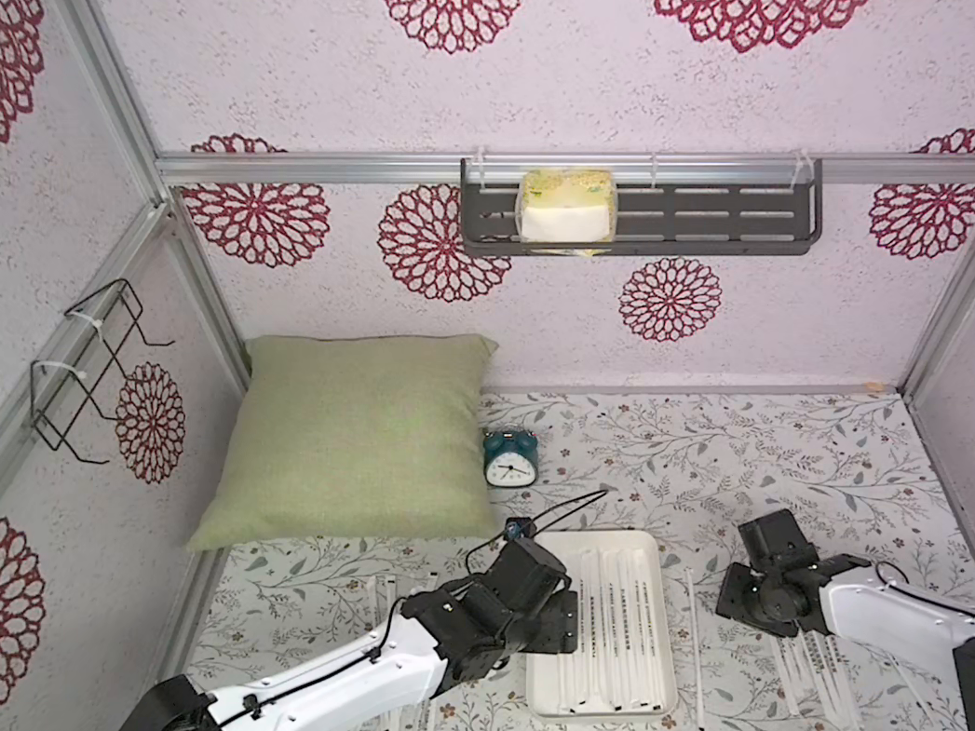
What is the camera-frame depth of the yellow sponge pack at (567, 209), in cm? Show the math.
Edge pixels: (567, 165), (567, 253)
Real size: about 11.4 cm
Apparent size = 253 - 165 = 88 px
Focal length: about 690 px
Depth = focal length * real size / apparent size = 690 * 11.4 / 88 = 89.4 cm
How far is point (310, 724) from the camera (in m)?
0.48
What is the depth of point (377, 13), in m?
0.82
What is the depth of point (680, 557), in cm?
102.6
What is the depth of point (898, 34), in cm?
84.6
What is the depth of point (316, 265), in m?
1.09
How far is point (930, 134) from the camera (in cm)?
95.1
